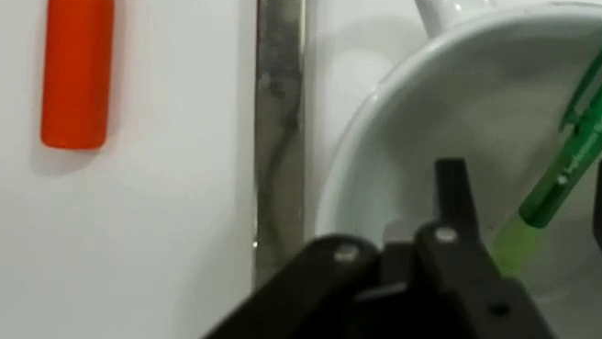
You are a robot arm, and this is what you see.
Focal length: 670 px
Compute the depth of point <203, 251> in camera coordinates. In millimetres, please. 262 millimetres
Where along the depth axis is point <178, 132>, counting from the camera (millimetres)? 259 millimetres
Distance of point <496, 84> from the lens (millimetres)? 197 millimetres
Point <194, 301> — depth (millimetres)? 264 millimetres
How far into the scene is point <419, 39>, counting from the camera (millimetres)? 239 millimetres
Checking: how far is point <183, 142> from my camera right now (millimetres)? 259 millimetres
